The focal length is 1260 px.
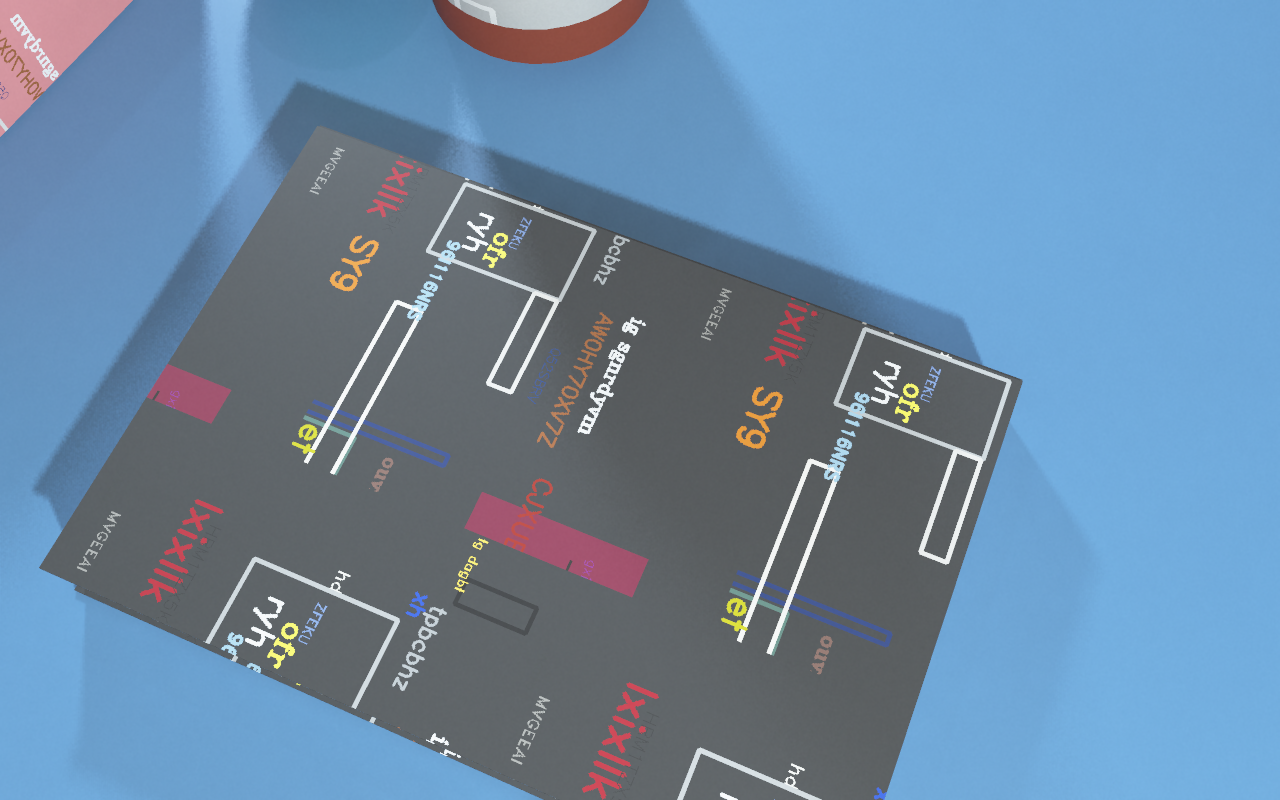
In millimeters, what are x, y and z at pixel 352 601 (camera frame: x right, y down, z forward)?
(-64, 45, 282)

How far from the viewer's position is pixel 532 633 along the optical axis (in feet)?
0.915

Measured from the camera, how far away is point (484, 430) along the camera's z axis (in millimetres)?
298

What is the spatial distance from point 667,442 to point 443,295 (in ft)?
0.223

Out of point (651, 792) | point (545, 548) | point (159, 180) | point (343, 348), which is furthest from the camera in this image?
point (159, 180)

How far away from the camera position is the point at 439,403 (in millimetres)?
301

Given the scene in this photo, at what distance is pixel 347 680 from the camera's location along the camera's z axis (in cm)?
27.5

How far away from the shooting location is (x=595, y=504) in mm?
291

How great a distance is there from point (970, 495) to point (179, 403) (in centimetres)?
18.8

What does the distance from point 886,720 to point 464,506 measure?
10.5cm

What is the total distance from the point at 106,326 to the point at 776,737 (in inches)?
8.01

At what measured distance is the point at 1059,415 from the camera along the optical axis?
0.321m

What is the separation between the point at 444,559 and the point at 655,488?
51 millimetres

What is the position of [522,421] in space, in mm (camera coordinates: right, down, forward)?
(-28, 5, 299)

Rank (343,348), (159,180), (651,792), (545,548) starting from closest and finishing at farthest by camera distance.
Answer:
(651,792) → (545,548) → (343,348) → (159,180)

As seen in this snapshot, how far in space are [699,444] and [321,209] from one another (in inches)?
4.56

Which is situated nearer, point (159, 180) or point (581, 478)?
point (581, 478)

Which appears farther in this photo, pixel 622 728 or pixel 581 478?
pixel 581 478

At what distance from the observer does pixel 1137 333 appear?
33.0 cm

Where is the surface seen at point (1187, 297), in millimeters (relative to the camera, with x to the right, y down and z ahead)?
(145, -27, 334)

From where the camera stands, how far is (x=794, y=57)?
1.202 feet

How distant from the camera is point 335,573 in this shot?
285mm

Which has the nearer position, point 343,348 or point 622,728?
point 622,728
